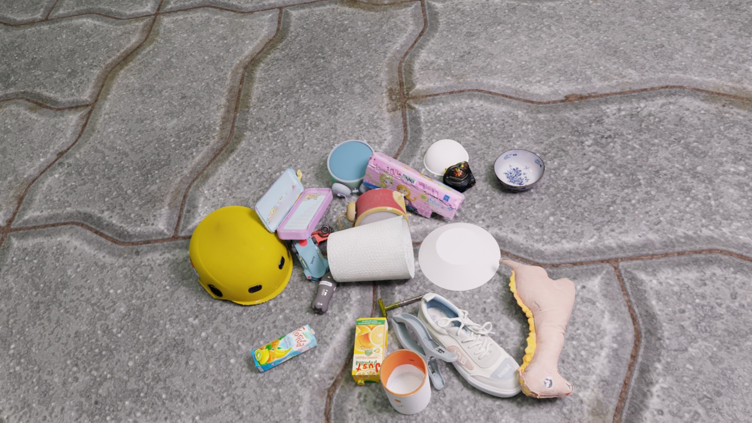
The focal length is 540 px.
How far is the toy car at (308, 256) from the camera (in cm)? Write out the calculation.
Opposite edges: (302, 240), (318, 280)
Physical size parallel to the image plane ≈ 9.4 cm
Size in the image = √((318 - 302)² + (280 - 240)²) = 43 px
Depth = focal length · physical size / size in the image = 540 · 9.4 / 43 = 118.0 cm
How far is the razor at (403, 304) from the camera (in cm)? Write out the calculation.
Opposite edges: (377, 300), (423, 296)
Physical size parallel to the image plane ≈ 9.4 cm
Size in the image = √((423 - 377)² + (300 - 296)²) = 46 px
Depth = focal length · physical size / size in the image = 540 · 9.4 / 46 = 110.3 cm
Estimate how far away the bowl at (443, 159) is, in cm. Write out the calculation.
Opposite edges: (424, 167), (463, 146)
Physical size parallel to the image plane ≈ 10.7 cm
Size in the image = √((463 - 424)² + (167 - 146)²) = 44 px
Depth = focal length · physical size / size in the image = 540 · 10.7 / 44 = 131.3 cm
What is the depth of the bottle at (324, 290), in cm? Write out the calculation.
Opposite edges: (330, 272), (315, 313)
Physical size parallel to the image plane ≈ 9.3 cm
Size in the image = √((330 - 315)² + (313 - 272)²) = 44 px
Depth = focal length · physical size / size in the image = 540 · 9.3 / 44 = 114.1 cm
